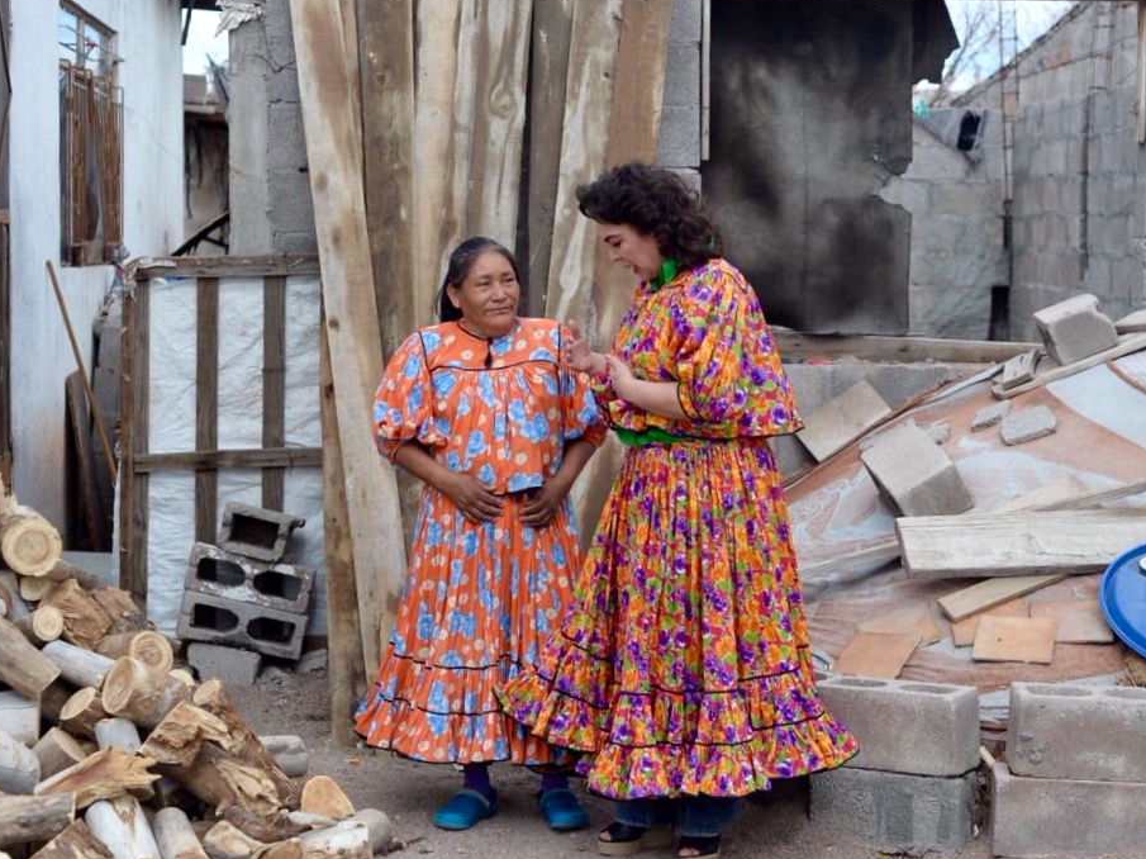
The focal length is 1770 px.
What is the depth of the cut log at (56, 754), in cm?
476.6
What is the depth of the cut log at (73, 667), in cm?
500.0
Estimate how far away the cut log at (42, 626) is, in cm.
510.9
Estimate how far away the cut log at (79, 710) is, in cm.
484.4
